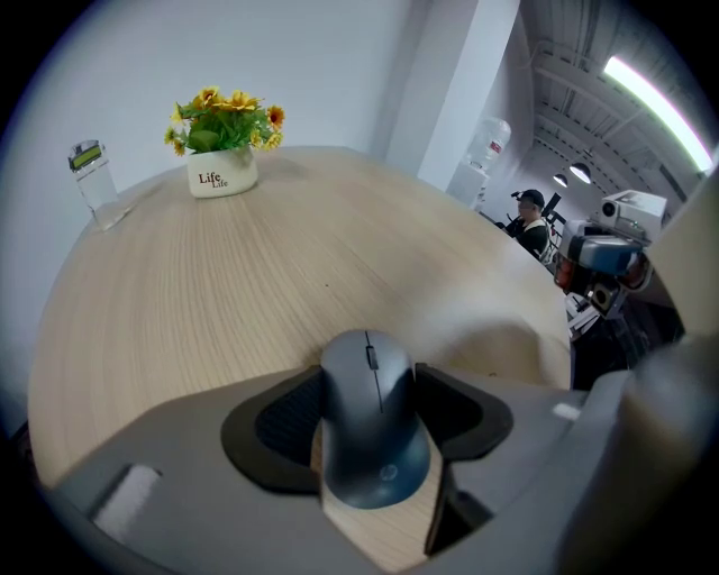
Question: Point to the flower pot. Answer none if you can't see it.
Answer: <223, 175>

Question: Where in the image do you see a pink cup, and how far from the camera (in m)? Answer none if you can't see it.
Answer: none

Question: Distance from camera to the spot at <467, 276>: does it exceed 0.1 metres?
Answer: Yes.

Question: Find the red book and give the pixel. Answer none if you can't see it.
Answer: none

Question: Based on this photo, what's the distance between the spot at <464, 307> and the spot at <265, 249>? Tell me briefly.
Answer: The real-world distance between the spot at <464, 307> and the spot at <265, 249> is approximately 0.227 metres.

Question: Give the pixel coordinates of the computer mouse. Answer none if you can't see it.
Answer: <374, 425>

